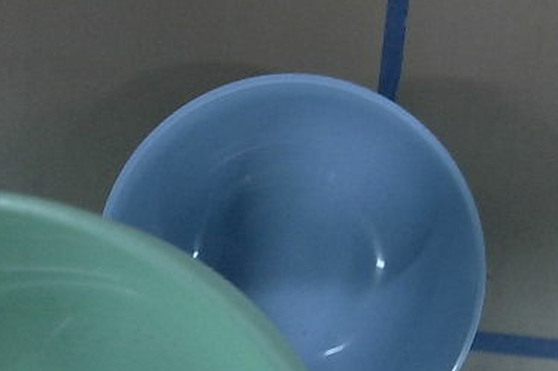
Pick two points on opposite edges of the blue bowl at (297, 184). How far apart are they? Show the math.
Real span ≈ 14.3 cm
Opposite edges: (194, 100), (460, 366)
Span in the image = √((460 - 194)² + (366 - 100)²) = 376 px
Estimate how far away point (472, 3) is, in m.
0.324
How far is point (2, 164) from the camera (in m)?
0.333
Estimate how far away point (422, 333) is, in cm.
29.2
